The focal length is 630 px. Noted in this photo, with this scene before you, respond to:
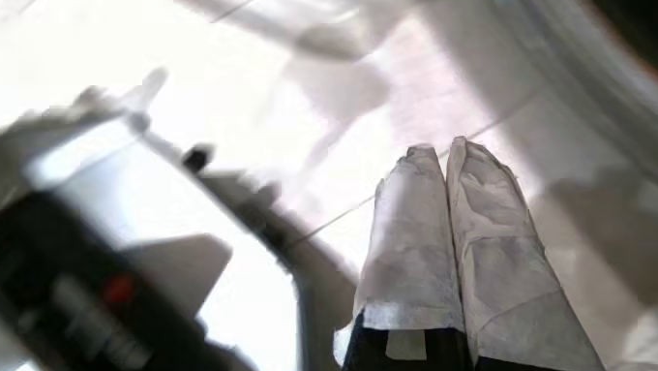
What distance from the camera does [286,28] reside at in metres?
0.852

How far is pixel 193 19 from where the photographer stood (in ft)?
2.898

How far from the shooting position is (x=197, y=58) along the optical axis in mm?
870

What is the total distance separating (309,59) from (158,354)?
41.5 centimetres

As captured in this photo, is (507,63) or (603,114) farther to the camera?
(507,63)

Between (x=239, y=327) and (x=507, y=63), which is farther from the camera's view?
(x=507, y=63)

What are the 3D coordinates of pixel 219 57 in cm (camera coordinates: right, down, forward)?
(-14.5, -17.2, 86.4)

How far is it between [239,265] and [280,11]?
0.402m

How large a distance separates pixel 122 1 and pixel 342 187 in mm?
416

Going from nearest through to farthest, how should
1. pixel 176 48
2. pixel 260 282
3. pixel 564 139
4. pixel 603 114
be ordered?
pixel 603 114, pixel 260 282, pixel 564 139, pixel 176 48

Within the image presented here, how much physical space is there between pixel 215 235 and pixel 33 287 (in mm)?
220

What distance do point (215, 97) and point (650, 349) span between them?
623mm

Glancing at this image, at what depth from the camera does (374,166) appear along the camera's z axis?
79.5 centimetres

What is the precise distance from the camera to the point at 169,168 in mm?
610

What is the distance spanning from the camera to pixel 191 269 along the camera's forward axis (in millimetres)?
627

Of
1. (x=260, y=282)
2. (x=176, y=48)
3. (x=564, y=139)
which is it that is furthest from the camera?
(x=176, y=48)

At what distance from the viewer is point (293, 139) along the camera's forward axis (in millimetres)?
821

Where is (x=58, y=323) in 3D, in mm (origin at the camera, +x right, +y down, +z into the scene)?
(-274, 141, 671)

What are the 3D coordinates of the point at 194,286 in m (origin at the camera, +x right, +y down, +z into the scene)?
(-0.128, 0.098, 0.625)

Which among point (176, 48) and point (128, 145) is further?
point (176, 48)

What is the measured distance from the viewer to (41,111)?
903 mm

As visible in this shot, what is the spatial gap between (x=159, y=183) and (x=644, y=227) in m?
0.521

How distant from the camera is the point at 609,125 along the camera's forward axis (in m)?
0.463
